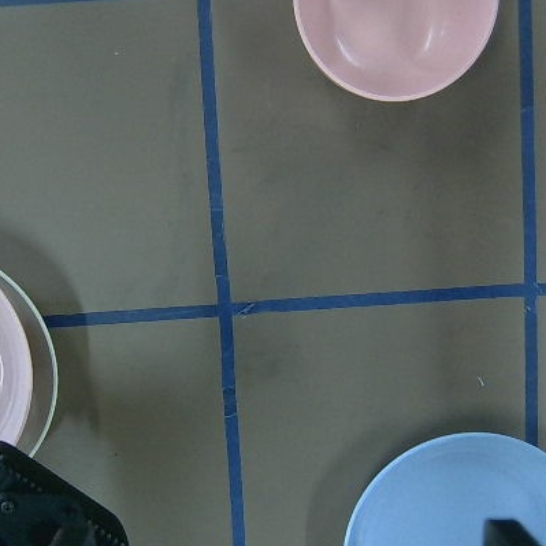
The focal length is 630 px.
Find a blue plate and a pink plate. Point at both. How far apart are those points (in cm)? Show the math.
Blue plate: at (413, 539), depth ≈ 51.2 cm
Pink plate: at (392, 40), depth ≈ 46.7 cm
Offset in the image plane ≈ 38.7 cm
Depth offset = 51.2 − 46.7 = 4.5 cm
Distance = √(offset in the image plane² + depth offset²) = √(38.7² + 4.5²) = 39.0 cm
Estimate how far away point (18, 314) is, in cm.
47.9
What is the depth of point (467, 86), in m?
0.48
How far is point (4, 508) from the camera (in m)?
0.28
